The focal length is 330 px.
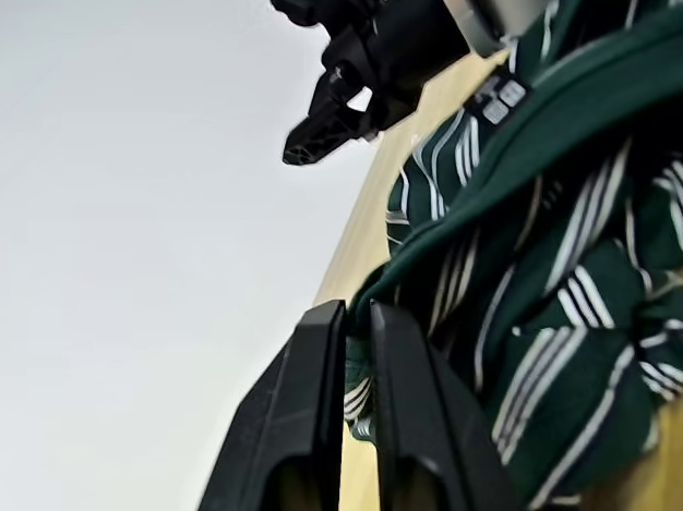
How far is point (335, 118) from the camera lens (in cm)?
19.6

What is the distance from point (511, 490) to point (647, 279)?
92 millimetres

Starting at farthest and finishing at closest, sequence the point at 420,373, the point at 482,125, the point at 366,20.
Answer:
the point at 366,20, the point at 482,125, the point at 420,373

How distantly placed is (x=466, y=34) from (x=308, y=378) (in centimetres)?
17.3

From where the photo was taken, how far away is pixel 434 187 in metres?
0.150

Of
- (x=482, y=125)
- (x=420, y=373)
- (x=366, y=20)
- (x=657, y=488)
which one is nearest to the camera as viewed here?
(x=420, y=373)

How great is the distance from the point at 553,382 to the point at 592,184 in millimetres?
63

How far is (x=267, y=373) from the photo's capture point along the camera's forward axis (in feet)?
0.209

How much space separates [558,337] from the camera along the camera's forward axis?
9.9 centimetres

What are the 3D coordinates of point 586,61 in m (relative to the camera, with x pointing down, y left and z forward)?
(-0.063, -0.080, 0.110)

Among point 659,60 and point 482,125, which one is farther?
point 482,125

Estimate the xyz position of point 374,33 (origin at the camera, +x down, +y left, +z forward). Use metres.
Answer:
(-0.114, -0.017, 0.178)

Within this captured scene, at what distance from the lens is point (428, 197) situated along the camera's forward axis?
0.499ft

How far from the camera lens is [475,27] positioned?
0.157m

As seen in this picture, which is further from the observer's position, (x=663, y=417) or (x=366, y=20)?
(x=366, y=20)

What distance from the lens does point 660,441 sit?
0.092 meters

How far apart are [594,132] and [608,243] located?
0.034 m

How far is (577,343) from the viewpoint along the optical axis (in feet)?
0.315

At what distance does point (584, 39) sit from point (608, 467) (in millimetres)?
139

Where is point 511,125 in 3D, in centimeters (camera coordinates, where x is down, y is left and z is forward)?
(-4.5, -6.0, 11.9)

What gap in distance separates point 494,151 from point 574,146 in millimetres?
23

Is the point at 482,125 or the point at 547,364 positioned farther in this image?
the point at 482,125

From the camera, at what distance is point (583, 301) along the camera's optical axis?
98 mm
